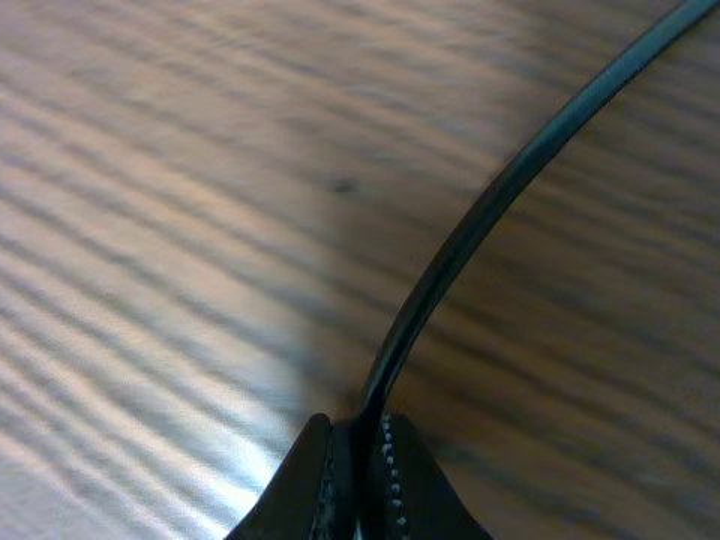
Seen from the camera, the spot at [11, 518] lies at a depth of 12 centimeters.
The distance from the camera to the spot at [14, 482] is 12 centimeters.
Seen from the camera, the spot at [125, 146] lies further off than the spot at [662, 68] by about 2 centimeters.
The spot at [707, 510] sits 9 centimeters from the camera.
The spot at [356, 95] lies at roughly 10 centimeters from the camera.
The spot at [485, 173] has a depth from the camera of 9 centimeters.
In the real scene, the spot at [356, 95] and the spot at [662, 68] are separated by 6 centimeters, point to point.
